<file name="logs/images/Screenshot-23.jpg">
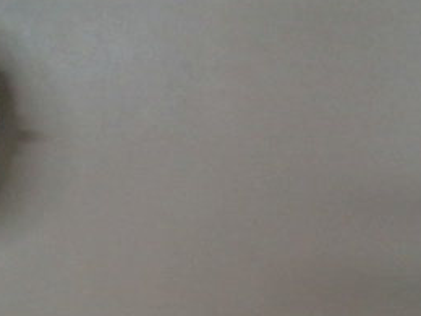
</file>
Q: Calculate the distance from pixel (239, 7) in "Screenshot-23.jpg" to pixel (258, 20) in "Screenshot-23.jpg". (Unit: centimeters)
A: roughly 2.3 centimetres
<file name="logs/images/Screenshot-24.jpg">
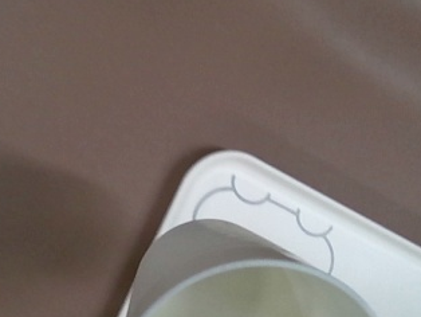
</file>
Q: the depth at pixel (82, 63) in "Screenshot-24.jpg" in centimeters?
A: About 29.6 centimetres from the camera.
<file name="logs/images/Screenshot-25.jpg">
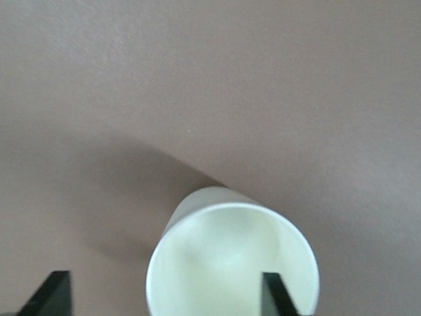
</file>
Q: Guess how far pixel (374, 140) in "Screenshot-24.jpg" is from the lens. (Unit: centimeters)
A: Close to 36.1 centimetres.
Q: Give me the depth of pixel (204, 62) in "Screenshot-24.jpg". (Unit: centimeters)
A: 32.1 centimetres, roughly.
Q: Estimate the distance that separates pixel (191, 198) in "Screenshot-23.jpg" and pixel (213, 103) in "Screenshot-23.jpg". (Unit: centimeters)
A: Estimated: 10.1 centimetres.
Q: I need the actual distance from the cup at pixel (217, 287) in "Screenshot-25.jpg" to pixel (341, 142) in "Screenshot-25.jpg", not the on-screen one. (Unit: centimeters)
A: They're about 11.9 centimetres apart.
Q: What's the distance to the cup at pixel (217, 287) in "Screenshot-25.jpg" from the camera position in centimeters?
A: Depth: 22.3 centimetres.
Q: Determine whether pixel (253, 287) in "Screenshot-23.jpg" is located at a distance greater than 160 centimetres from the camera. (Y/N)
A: N
